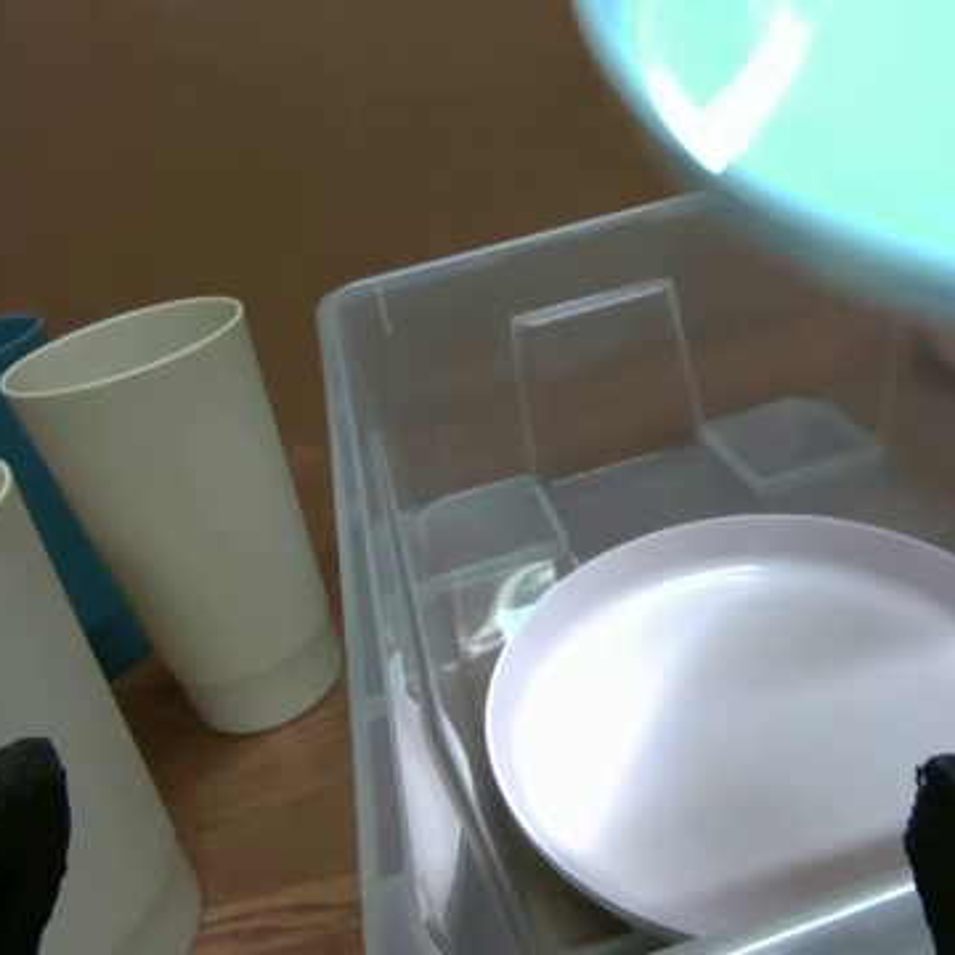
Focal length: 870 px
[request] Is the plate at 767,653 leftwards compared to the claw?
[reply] No
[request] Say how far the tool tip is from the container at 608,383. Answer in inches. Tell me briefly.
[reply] Close to 14.9 in.
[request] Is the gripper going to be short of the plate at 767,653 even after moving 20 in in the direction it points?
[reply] No
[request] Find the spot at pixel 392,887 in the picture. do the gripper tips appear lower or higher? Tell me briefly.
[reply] In the picture, the gripper tips appear higher than the spot at pixel 392,887.
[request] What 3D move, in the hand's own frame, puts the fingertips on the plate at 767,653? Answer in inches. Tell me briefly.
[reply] You'd move 4.0 in right, 5.0 in down and 7.4 in forward.
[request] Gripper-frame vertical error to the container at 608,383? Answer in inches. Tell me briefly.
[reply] It's 3.3 in down in the gripper's frame.
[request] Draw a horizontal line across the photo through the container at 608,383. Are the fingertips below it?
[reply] Yes.
